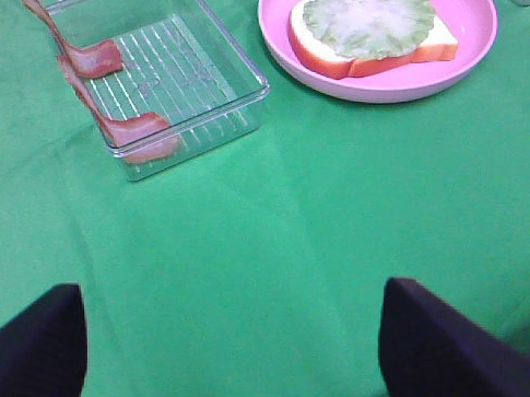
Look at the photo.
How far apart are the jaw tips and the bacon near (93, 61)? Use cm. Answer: Looks like 43 cm.
